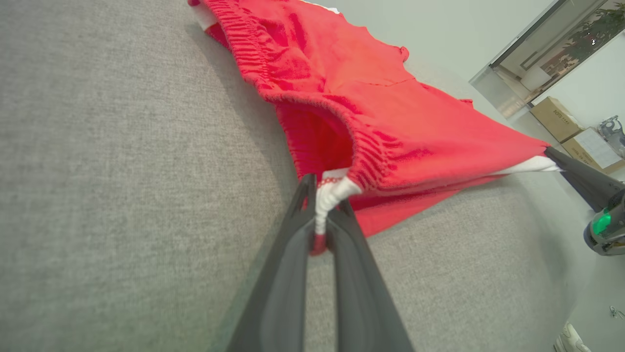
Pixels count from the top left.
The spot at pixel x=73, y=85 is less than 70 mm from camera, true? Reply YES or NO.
NO
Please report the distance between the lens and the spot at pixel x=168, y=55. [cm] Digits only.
13.5
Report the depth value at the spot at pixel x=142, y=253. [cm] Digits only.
8.4
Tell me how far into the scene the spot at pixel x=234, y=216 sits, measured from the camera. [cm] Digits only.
10.6
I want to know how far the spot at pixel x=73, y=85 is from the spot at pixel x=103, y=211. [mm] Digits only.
63
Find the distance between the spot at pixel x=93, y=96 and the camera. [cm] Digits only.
10.3
